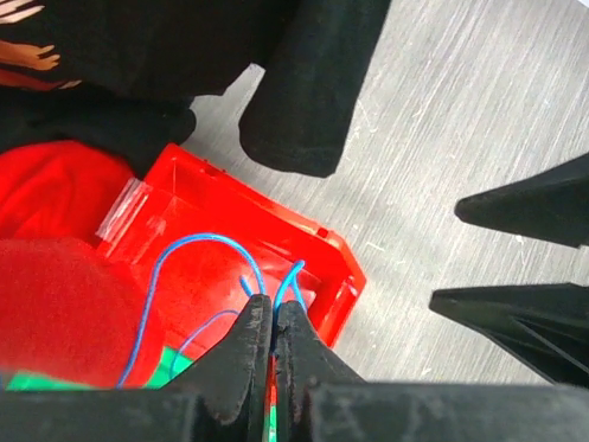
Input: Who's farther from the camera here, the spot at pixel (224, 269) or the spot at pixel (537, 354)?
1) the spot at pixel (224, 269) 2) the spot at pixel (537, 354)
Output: 1
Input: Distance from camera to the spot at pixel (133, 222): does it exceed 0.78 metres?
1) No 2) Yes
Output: 1
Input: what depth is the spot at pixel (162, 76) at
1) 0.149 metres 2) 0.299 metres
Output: 2
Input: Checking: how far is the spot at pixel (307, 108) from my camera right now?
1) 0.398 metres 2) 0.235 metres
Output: 2
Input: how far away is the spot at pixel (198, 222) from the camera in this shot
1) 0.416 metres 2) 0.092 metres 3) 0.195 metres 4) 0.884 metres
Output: 1
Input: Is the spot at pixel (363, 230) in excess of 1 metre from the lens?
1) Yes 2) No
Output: 2
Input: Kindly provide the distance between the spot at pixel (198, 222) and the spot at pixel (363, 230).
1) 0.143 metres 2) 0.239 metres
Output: 1
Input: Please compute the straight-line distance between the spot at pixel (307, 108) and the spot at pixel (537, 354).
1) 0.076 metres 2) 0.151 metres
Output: 2
